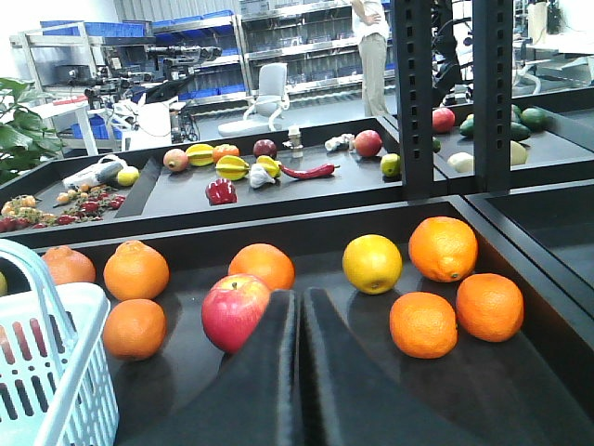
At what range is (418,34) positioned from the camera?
734mm

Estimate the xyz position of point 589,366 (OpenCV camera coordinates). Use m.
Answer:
(0.264, 0.141, 0.413)

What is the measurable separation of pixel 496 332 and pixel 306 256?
371 mm

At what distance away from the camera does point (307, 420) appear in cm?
9.5

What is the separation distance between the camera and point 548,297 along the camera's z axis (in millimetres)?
486

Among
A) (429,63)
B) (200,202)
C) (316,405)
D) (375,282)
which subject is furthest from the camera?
(200,202)

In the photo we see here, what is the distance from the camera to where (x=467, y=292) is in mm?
532

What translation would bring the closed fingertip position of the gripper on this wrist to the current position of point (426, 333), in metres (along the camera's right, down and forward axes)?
(0.139, 0.102, 0.373)

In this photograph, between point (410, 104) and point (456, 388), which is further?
point (410, 104)

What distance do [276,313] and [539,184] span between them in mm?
913

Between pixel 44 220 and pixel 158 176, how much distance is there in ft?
1.32

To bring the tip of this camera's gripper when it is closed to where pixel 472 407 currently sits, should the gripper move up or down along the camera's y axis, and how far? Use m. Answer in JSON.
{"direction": "down", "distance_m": 0.163}

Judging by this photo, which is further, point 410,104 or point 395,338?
point 410,104

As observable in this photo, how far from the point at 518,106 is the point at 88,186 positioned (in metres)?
1.39

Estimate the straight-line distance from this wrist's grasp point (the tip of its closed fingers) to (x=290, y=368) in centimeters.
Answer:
3.8

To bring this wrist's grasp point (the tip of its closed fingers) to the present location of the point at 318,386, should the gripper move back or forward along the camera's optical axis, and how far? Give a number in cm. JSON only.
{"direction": "back", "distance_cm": 4.5}

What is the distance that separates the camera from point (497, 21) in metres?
0.70

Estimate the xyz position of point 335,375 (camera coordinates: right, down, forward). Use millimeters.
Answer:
(6, 28, 76)

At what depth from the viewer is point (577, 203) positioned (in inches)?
30.22

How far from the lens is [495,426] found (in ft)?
1.40

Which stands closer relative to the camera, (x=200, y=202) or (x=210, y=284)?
(x=210, y=284)

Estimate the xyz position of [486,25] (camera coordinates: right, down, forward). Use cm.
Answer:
(29.1, -28.4, 70.3)

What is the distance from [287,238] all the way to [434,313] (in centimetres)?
36.1

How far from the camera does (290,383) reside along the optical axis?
0.257 ft

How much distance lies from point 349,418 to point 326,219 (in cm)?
73.7

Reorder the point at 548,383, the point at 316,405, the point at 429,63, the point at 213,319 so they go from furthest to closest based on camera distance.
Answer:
the point at 429,63 > the point at 213,319 > the point at 548,383 > the point at 316,405

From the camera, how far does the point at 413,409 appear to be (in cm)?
6.7
